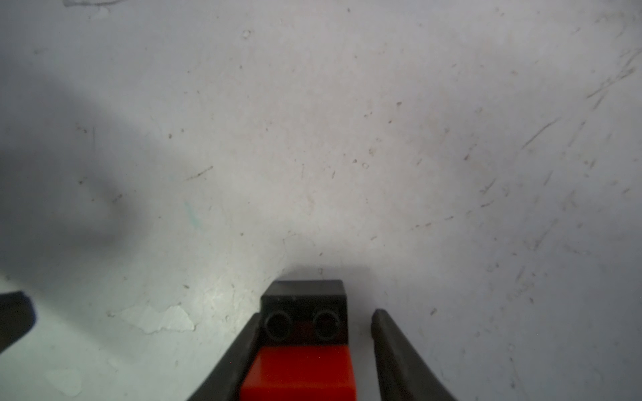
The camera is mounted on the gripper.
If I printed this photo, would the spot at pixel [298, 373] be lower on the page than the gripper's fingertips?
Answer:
yes
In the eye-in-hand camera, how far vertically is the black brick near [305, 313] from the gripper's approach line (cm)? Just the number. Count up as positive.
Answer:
1.8
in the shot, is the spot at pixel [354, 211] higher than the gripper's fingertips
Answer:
yes
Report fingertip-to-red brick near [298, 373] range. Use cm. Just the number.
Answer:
3.0
